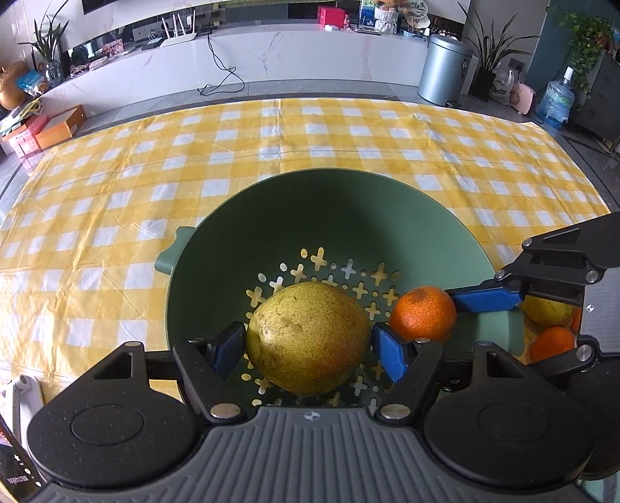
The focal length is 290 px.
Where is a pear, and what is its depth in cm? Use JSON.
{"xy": [307, 336], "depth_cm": 12.5}
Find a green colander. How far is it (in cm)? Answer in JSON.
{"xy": [341, 216], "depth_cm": 22.7}
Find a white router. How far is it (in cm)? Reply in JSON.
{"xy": [178, 37], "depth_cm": 113.1}
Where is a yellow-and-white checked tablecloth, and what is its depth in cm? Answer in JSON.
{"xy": [271, 154], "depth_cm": 34.1}
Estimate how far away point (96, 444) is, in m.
0.04
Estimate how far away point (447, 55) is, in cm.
110.6
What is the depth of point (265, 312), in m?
0.14
